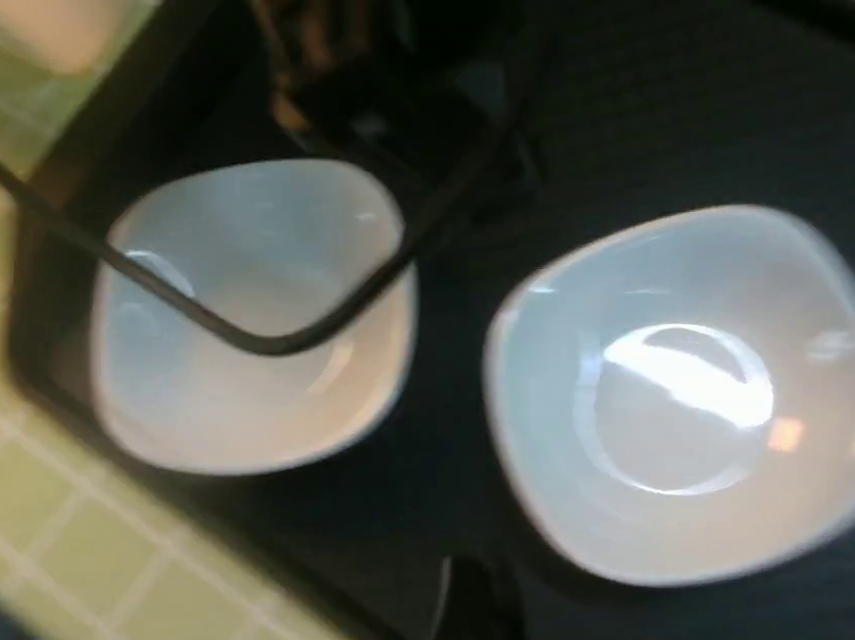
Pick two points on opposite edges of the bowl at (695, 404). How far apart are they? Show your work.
Actual size ≈ 12.5 cm
Opposite edges: (632, 229), (754, 569)
Size in the image = √((754 - 632)² + (569 - 229)²) = 361 px
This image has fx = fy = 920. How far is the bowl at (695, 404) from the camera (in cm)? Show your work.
Distance = focal length · actual size / size in the image = 920 · 12.5 / 361 = 31.9 cm
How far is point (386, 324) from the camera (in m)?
0.364
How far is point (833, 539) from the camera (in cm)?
33.0
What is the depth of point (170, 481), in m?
0.385
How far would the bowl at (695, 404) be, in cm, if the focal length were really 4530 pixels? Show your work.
Distance = focal length · actual size / size in the image = 4530 · 12.5 / 361 = 156.9 cm
